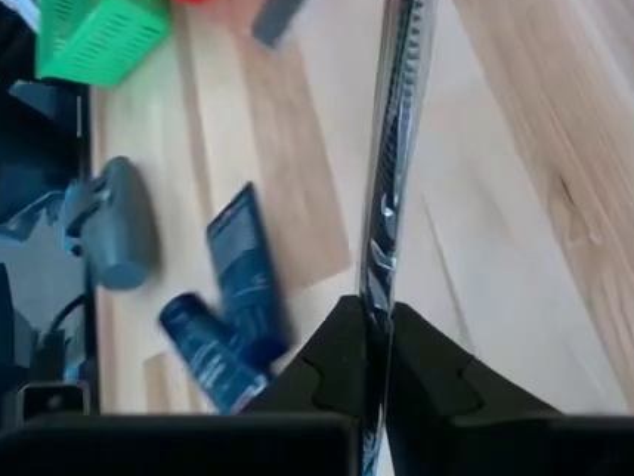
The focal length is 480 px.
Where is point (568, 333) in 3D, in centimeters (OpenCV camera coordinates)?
(8.9, 3.4, 16.9)

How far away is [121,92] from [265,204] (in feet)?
0.720

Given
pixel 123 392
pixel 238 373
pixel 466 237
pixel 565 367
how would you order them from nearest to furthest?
pixel 565 367 < pixel 466 237 < pixel 238 373 < pixel 123 392

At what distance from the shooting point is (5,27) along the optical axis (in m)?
0.581

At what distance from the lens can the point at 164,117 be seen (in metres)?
0.362

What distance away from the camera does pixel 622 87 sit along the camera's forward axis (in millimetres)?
172

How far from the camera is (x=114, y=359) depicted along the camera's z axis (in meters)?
0.343

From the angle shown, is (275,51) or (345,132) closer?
(345,132)

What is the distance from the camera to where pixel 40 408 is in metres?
0.315

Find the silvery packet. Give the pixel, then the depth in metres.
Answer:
(396, 129), 0.073 metres

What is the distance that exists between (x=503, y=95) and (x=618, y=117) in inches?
1.79

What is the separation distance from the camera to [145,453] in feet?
0.118

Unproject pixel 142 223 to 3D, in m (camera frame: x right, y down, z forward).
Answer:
(-0.118, -0.010, 0.326)

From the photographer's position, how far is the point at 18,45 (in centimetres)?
55.7

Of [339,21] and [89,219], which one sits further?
[89,219]

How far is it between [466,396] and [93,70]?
0.415m

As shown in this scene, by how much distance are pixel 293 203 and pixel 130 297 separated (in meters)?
0.157

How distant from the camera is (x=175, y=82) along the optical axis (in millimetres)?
361
